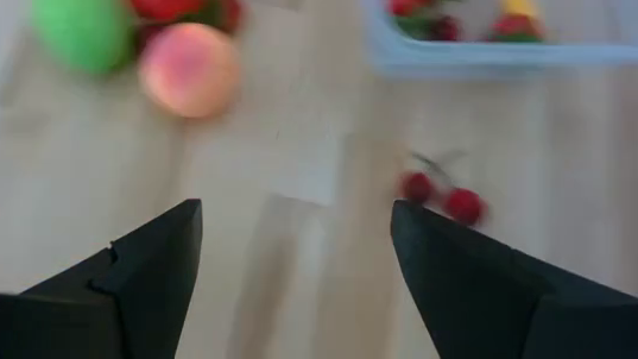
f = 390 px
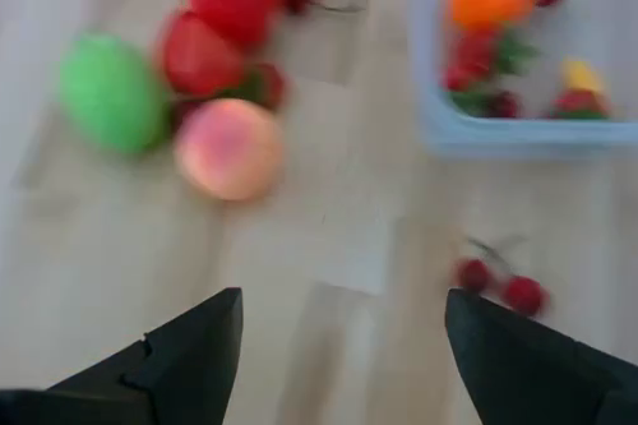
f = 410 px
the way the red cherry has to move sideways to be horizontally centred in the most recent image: left.
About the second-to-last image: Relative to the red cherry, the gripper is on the left.
